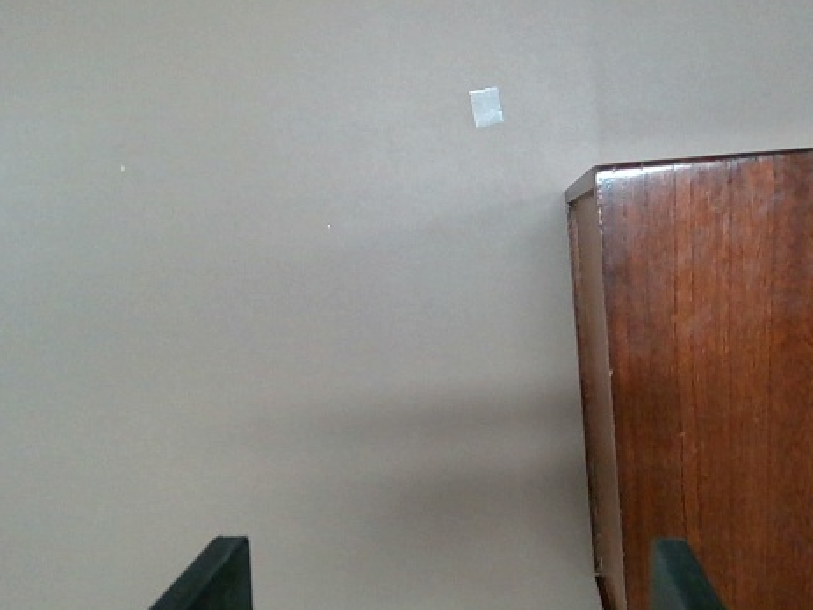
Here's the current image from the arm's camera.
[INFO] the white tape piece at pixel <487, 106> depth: 0.566 meters
